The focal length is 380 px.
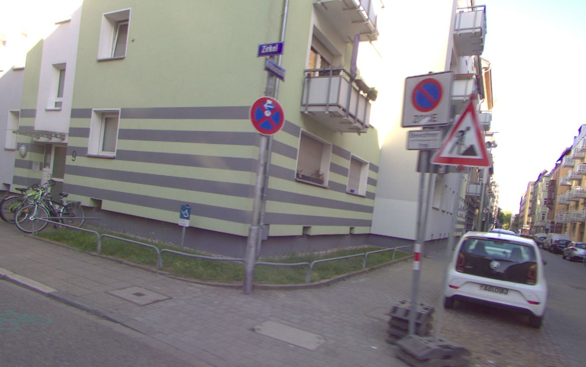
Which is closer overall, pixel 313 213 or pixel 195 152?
pixel 195 152

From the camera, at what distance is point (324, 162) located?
479 inches

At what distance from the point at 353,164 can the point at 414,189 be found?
3113 millimetres

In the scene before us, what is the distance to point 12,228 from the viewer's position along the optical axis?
9.68 m

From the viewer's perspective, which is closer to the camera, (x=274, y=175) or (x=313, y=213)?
(x=274, y=175)

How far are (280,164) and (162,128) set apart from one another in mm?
3235

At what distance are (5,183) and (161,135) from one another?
7.86 m

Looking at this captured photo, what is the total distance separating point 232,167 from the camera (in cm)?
870

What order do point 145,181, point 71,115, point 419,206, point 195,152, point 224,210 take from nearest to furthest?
point 224,210 → point 195,152 → point 145,181 → point 71,115 → point 419,206

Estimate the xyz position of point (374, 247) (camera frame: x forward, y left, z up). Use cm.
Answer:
(1627, -357, -267)

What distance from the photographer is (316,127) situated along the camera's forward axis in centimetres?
1104

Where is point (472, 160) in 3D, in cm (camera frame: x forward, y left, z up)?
(412, -196, 24)

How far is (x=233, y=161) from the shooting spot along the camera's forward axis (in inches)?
344

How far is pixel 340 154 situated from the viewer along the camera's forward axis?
12.7 metres

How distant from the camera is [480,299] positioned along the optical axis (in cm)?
640

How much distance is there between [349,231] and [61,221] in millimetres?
9253

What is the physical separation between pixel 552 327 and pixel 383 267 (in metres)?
4.74

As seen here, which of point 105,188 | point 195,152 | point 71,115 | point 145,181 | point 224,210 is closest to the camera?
point 224,210

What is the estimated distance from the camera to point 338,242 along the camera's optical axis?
13.7m

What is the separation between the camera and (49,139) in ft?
40.8

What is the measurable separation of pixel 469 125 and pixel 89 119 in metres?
10.9

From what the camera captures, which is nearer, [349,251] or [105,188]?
[105,188]

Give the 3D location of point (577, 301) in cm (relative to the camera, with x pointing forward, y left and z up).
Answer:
(1014, -785, -312)
